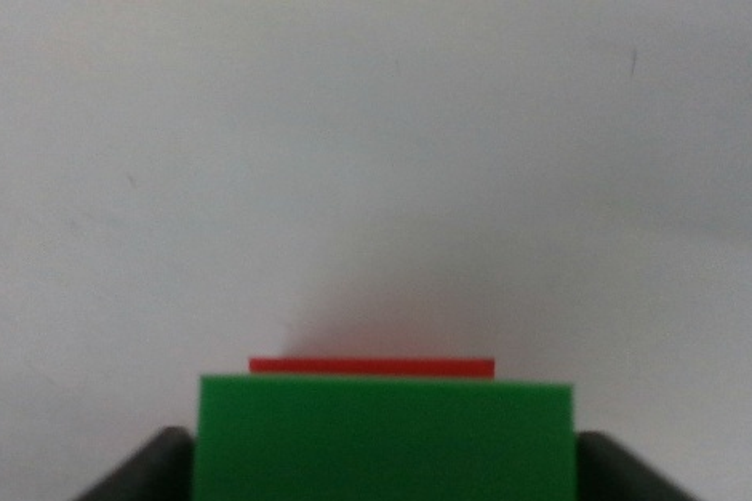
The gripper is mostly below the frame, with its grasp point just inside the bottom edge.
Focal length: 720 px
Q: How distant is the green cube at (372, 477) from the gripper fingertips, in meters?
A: ~0.021 meters
